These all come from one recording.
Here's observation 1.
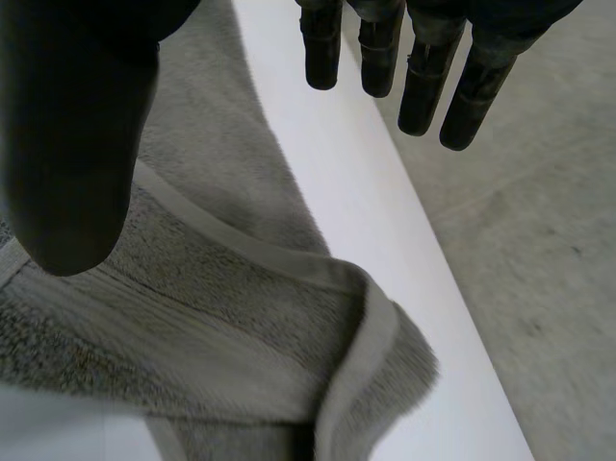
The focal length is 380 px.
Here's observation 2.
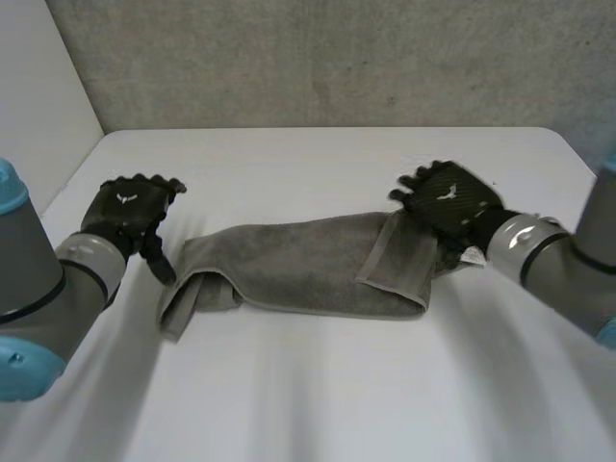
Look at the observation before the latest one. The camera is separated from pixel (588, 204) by 51 cm.
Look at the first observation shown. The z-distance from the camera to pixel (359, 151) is 54 cm.
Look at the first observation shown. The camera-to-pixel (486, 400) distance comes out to 47 cm.
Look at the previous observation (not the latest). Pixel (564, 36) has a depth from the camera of 56 cm.
